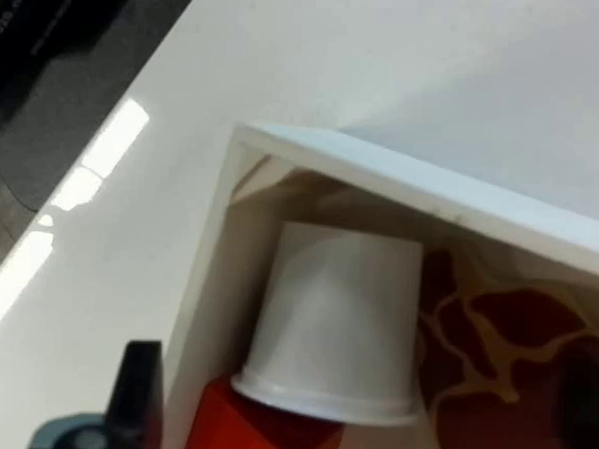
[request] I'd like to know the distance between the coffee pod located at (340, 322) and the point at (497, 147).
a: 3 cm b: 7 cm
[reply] b
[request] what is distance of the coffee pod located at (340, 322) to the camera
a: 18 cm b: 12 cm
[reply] a
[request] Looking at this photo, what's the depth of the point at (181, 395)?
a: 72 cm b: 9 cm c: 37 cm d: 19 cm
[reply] d
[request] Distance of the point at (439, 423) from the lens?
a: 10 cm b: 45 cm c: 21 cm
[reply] c
